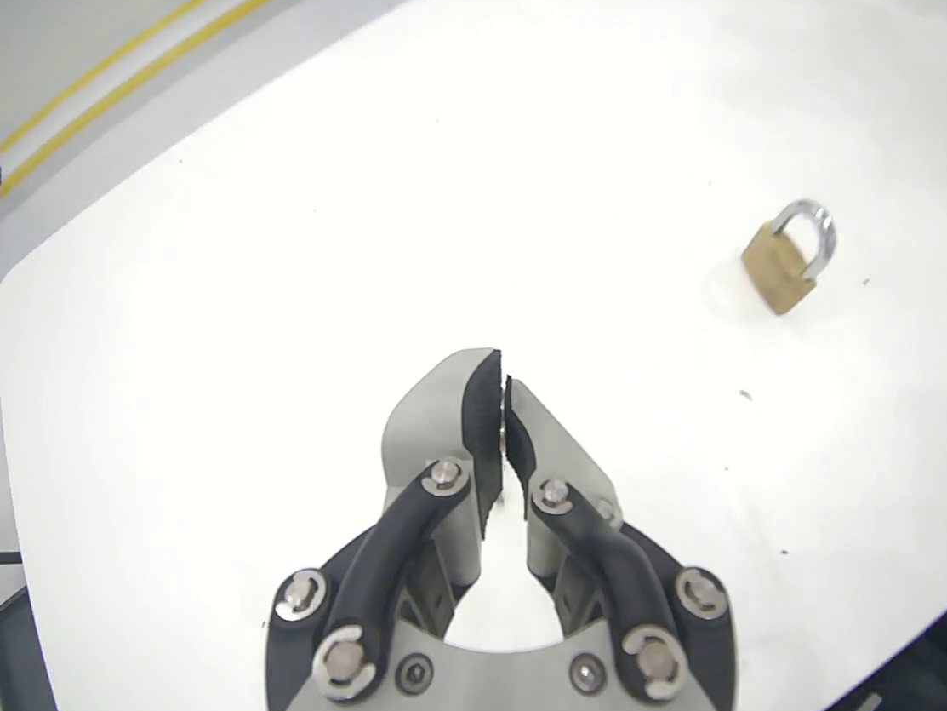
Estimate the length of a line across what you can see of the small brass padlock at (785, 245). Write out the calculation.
True size ≈ 3.9 cm
Edges: (766, 223), (815, 278)
Size in pixels = √((815 − 766)² + (278 − 223)²) = 74 px
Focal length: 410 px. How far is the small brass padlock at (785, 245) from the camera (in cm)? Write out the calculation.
Distance = focal length × true size / size in pixels = 410 × 3.9 / 74 = 21.6 cm
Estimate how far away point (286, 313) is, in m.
0.284
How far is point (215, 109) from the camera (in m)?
1.267
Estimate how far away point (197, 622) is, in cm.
23.6
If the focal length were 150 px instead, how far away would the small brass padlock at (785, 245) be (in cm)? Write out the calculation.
Distance = focal length × true size / size in pixels = 150 × 3.9 / 74 = 7.9 cm
